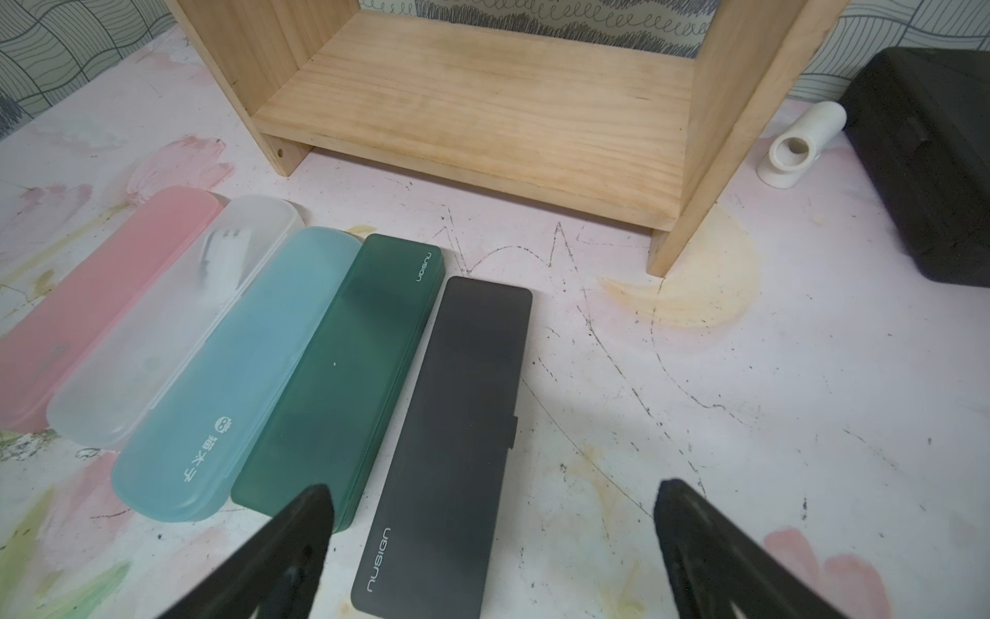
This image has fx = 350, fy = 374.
answer left or right: which way must the small white tube move to be horizontally centred in the image?
Left

Relative to the gripper, is the matte black case at pixel (428, 549) on the right or the left in this photo?
Left

Which is it in the photo: is the small white tube up or down from the matte black case at pixel (428, 549)?
Up

camera-relative depth of the small white tube versus the matte black case at pixel (428, 549): farther or closer?
Farther

